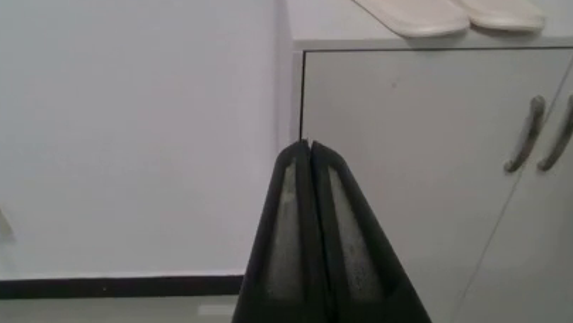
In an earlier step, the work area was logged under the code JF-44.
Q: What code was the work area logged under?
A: JF-44
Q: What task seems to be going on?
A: Unclear; perhaps approaching a cabinet
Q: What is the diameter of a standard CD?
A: 12 cm
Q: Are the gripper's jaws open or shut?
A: Shut
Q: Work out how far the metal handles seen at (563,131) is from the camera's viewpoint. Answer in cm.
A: Maybe 42.1 centimeters.
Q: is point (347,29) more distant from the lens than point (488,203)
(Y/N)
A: N
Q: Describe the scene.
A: A black gripper points toward a white cabinet beside a plain white wall. The cabinet has two curved metal handles, and a pair of pale slipper-like items rests on top. A dark strip runs along the bottom of the wall.
